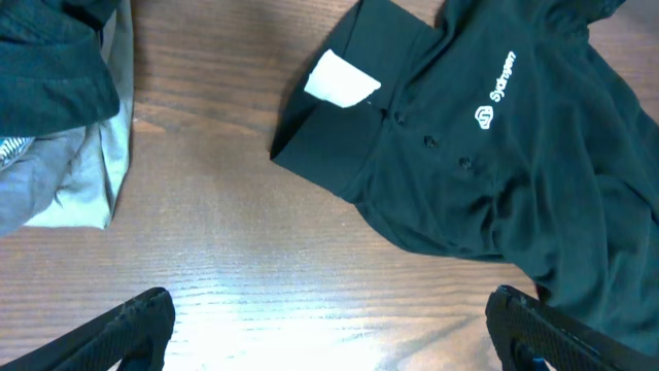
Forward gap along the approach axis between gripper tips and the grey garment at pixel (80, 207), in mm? 130
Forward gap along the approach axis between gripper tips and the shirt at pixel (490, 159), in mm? 253
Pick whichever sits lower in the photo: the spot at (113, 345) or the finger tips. the spot at (113, 345)
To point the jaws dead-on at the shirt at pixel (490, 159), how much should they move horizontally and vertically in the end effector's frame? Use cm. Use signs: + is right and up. (16.5, -5.5)
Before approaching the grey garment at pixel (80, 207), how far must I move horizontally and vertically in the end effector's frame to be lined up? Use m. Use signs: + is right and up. (-0.175, -0.043)
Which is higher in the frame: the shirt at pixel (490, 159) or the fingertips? the shirt at pixel (490, 159)
